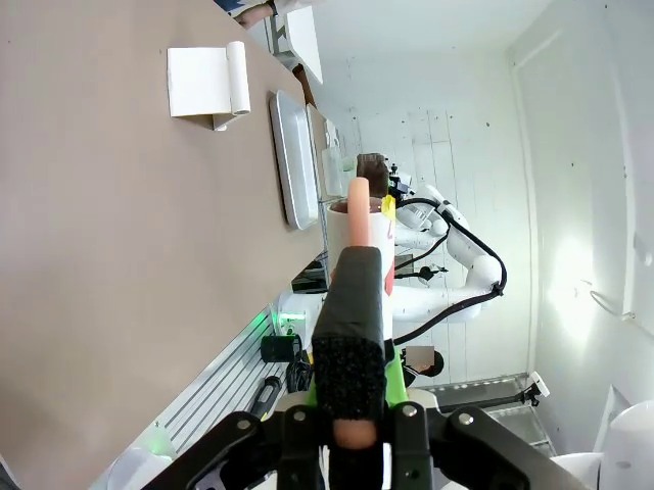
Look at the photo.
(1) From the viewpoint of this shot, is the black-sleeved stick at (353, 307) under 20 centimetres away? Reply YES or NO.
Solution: YES.
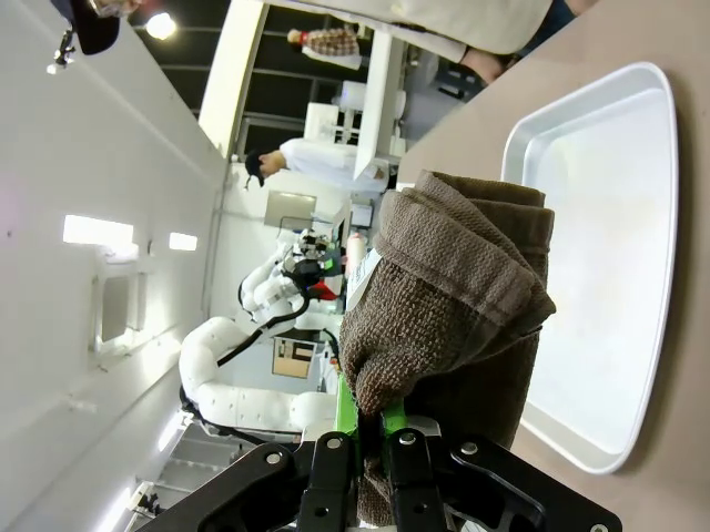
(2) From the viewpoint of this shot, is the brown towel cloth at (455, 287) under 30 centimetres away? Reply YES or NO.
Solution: YES.
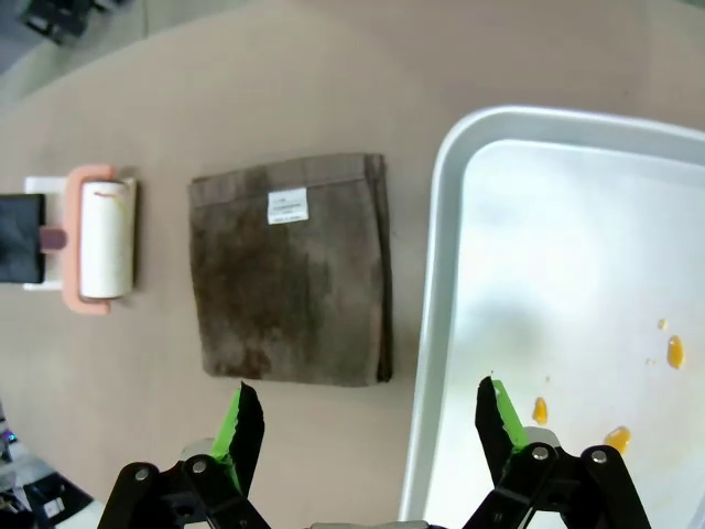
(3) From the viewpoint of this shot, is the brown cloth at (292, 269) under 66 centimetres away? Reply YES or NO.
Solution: YES.
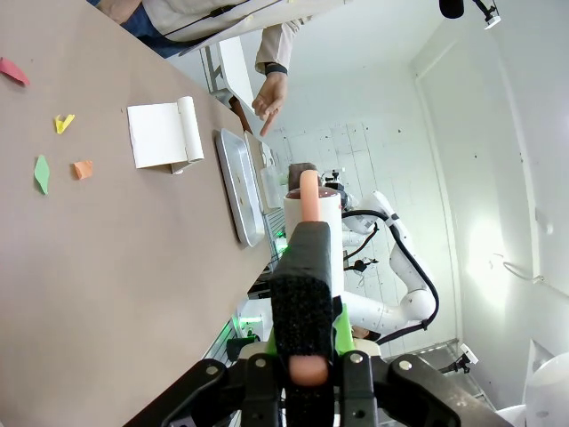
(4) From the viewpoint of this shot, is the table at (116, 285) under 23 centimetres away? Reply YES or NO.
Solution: NO.
